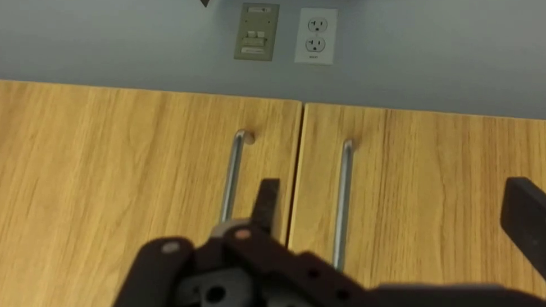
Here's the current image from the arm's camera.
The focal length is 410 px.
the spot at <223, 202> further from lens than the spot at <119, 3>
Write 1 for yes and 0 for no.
0

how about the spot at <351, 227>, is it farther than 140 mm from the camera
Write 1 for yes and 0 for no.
1

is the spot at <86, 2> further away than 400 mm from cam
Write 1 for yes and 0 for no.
1

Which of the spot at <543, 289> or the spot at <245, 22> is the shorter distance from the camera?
The spot at <543, 289>.

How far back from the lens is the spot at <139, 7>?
820 mm.

